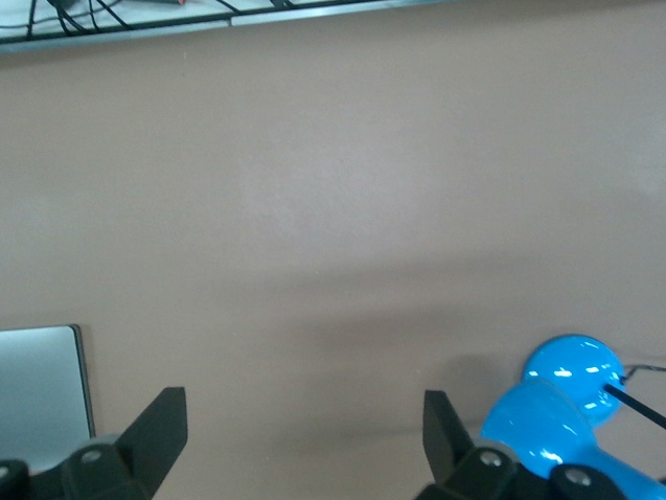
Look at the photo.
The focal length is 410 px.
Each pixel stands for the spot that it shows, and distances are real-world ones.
Now find how far the spot at pixel 622,398 is from the spot at pixel 144,360. Roughly is fine.
26 in
Now find how far the spot at pixel 612,292 is from the spot at pixel 366,376. Roughly is fine.
14 in
Now find how far the spot at pixel 213,448 is from the spot at pixel 601,136. Roughly is fine.
28 in
How far into the scene is the spot at pixel 622,398, counting from the camera? Roughly is fine.
20 in
how far away is the spot at pixel 144,360 from the camera in this shot
Roughly is fine.
23 in
Camera distance of the spot at pixel 601,136? Roughly is fine.
21 in
distance camera the spot at pixel 366,376
Roughly is fine.
23 in
Estimate depth: the spot at pixel 647,195. Roughly is fine.
22 in
